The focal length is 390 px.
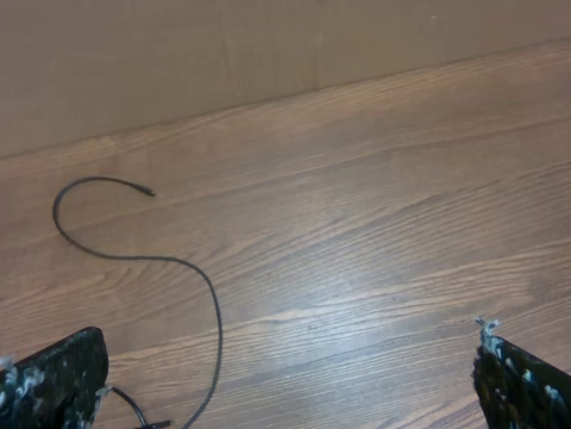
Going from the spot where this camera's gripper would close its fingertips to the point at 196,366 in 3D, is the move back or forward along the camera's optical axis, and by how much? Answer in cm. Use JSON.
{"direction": "forward", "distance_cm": 42.9}

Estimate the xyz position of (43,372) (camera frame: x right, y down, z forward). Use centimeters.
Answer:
(-4.6, 3.0, 7.3)

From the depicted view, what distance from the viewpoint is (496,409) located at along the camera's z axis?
8.5 cm

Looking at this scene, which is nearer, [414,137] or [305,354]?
[305,354]

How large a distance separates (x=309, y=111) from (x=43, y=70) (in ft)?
1.355

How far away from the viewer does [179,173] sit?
65.3 cm

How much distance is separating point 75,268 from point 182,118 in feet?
1.006

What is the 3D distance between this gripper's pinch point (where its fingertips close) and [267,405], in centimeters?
45.8

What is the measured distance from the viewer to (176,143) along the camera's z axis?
67.7 centimetres

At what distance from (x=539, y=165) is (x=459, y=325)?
313 millimetres

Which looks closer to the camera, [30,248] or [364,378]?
[364,378]

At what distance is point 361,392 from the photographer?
50.0 cm

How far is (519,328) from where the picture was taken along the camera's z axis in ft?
1.711

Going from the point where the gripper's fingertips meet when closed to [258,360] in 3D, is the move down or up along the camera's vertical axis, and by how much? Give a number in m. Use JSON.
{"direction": "down", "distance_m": 0.163}

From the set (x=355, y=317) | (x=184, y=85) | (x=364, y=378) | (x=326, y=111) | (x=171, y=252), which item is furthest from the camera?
(x=326, y=111)

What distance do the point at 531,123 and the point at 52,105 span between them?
79.7 cm

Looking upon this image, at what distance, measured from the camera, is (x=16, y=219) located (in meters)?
0.631

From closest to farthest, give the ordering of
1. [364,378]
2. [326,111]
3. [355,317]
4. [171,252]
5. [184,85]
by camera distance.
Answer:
[364,378] → [355,317] → [171,252] → [184,85] → [326,111]

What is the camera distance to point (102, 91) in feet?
2.001

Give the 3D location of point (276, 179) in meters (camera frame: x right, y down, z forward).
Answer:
(-0.014, -0.058, 0.638)

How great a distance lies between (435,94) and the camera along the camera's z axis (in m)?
0.695

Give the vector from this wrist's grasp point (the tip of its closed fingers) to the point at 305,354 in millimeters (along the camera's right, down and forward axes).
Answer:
(25, 156, 428)

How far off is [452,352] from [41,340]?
0.572 meters

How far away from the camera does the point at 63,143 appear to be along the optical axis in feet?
2.260

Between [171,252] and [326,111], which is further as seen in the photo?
[326,111]

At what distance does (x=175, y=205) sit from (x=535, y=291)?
0.558 metres

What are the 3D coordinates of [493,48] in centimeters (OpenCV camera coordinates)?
(39.5, -31.6, 71.8)
